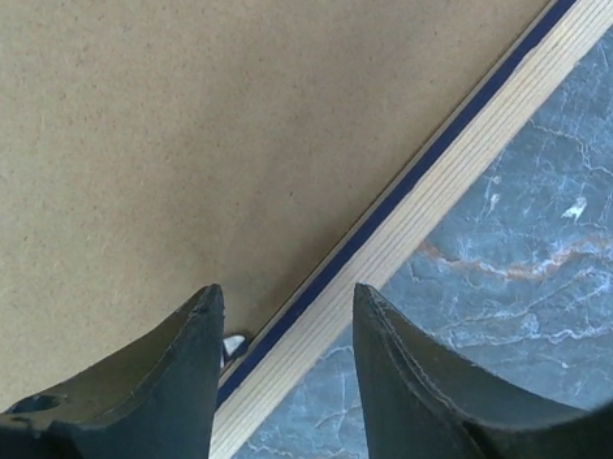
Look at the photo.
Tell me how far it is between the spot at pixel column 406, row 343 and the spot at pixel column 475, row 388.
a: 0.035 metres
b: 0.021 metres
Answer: b: 0.021 metres
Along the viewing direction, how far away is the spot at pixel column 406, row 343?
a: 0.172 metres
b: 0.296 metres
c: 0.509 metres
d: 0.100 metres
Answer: d: 0.100 metres
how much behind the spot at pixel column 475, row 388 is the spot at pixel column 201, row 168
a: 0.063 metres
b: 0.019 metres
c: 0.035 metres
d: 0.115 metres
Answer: a: 0.063 metres
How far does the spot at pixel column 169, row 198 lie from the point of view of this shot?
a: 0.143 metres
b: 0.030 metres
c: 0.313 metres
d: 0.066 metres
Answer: a: 0.143 metres
